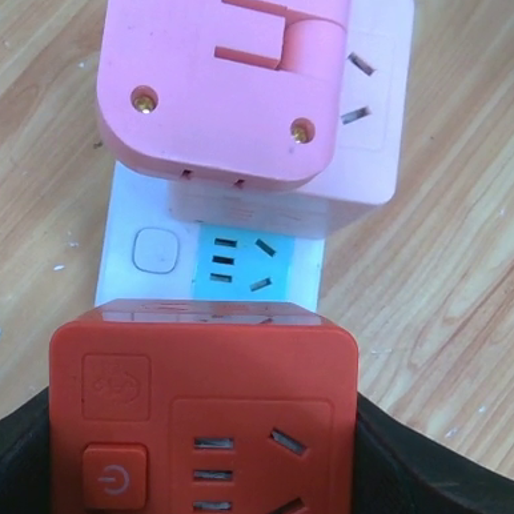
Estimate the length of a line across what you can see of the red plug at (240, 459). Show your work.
Real span ~ 5.7 cm
Opposite edges: (50, 456), (350, 461)
Apparent span = sqrt((350 - 50)**2 + (461 - 456)**2) = 300 px
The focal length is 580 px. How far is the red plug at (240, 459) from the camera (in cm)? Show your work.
Distance = focal length * real span / apparent span = 580 * 5.7 / 300 = 11.0 cm
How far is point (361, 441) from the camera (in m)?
0.107
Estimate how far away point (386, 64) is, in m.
0.149
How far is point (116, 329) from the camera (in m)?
0.108
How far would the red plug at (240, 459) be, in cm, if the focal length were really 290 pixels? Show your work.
Distance = focal length * real span / apparent span = 290 * 5.7 / 300 = 5.5 cm
